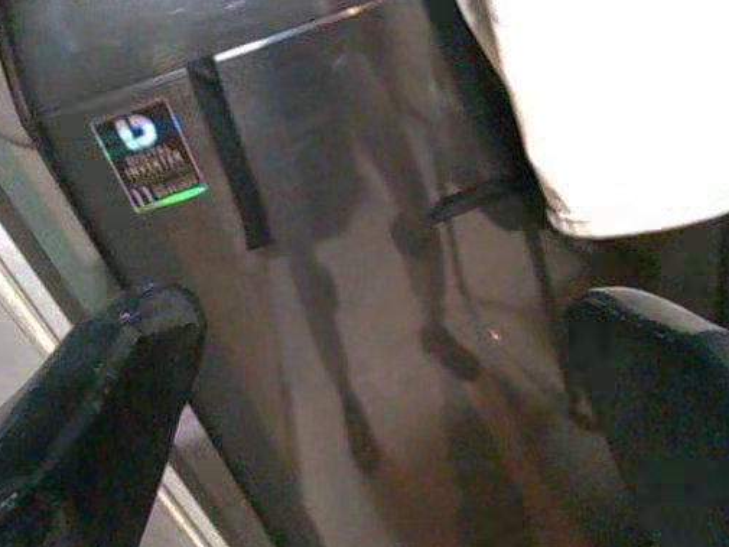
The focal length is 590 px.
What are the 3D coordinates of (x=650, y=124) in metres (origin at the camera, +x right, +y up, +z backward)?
(0.163, 0.085, -0.340)

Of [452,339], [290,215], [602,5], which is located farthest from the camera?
[452,339]

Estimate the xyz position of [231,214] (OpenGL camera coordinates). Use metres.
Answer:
(-0.084, 0.037, -0.372)

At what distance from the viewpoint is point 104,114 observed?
32.7 centimetres

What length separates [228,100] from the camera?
1.109 ft

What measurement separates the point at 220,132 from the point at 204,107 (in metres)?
0.017

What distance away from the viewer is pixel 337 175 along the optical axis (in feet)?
1.241

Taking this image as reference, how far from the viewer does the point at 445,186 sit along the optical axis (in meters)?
0.404

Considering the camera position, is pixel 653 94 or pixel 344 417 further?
pixel 344 417

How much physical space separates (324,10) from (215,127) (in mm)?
92

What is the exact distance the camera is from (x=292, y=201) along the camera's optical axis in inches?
14.93

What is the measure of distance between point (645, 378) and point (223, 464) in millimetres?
458

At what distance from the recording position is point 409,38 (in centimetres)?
34.9

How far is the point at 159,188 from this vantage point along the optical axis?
0.353m

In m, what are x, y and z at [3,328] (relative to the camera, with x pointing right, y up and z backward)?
(-0.201, -0.031, -0.322)

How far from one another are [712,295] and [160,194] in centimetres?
49.7

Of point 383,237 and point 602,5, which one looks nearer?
point 602,5

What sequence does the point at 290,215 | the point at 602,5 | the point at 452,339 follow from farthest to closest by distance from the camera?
the point at 452,339 → the point at 290,215 → the point at 602,5

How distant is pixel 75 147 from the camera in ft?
1.089

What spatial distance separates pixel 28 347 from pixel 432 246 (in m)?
0.268

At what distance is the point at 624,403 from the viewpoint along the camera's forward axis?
8.9 cm

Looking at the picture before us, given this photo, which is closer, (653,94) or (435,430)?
(653,94)

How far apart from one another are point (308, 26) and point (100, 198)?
160 millimetres
